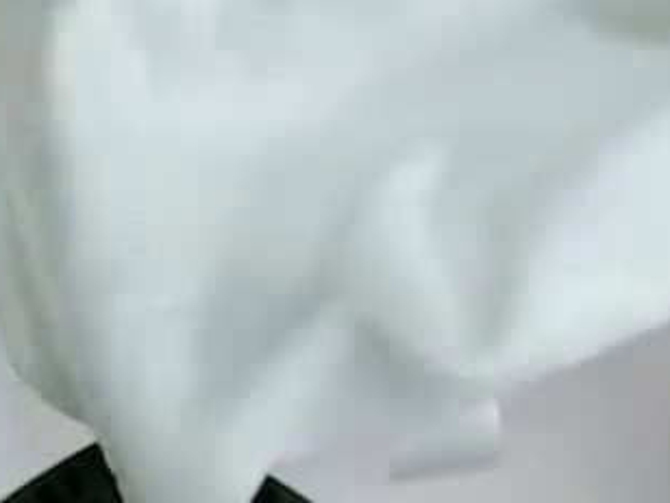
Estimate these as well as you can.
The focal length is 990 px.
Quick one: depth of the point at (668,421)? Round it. 24 cm.
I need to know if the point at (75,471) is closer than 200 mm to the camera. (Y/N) Y
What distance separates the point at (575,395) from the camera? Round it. About 24 cm.
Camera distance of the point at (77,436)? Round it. Approximately 23 cm.
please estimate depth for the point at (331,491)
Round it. It's 24 cm away.
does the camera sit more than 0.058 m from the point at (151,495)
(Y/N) Y
